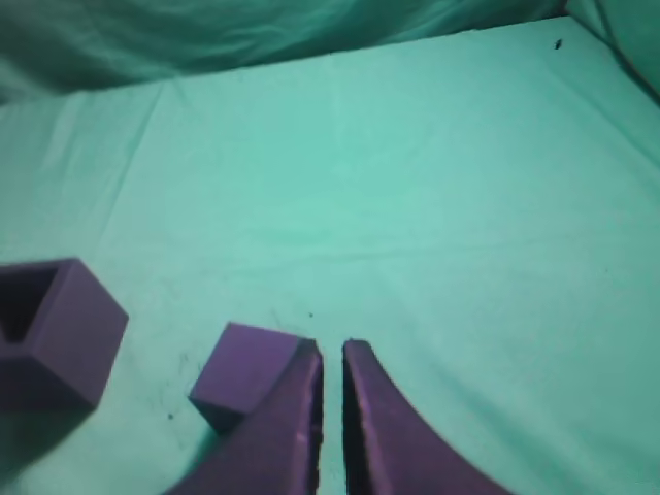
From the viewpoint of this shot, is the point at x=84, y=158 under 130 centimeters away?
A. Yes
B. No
A
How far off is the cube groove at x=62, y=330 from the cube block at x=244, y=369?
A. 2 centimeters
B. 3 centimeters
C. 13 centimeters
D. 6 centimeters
C
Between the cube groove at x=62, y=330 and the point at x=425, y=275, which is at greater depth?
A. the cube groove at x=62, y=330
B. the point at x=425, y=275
B
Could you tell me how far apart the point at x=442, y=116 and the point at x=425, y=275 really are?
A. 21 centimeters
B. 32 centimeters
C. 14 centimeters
A
